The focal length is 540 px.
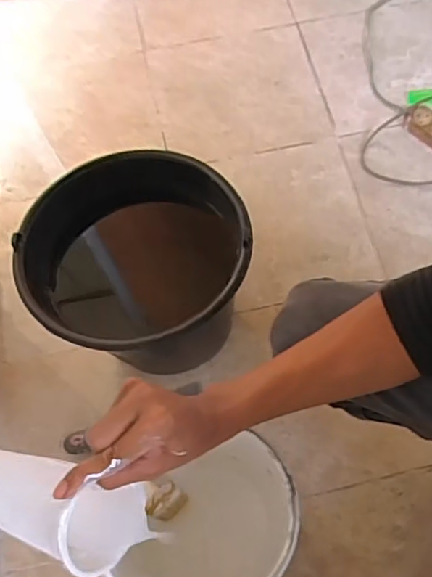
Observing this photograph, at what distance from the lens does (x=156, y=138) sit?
102.9cm

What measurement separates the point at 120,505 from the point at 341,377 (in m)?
0.221

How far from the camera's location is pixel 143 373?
0.791m

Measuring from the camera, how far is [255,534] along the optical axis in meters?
0.584

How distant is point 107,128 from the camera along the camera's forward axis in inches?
41.37

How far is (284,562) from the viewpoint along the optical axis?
1.418ft

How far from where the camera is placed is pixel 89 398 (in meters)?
0.797

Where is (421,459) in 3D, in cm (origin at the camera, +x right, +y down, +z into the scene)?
(27.9, 23.3, 67.1)

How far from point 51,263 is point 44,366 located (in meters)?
0.154

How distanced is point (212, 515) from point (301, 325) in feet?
0.845

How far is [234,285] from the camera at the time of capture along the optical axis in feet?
2.094

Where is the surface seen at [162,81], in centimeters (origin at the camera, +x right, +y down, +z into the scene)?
(-8.3, -35.4, 108.3)

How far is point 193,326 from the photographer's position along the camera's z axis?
625 millimetres

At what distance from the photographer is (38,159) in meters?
1.040

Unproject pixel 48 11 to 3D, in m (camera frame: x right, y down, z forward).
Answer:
(-0.299, -0.502, 1.206)

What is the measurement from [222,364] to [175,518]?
0.244m

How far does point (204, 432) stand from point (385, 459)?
1.170ft
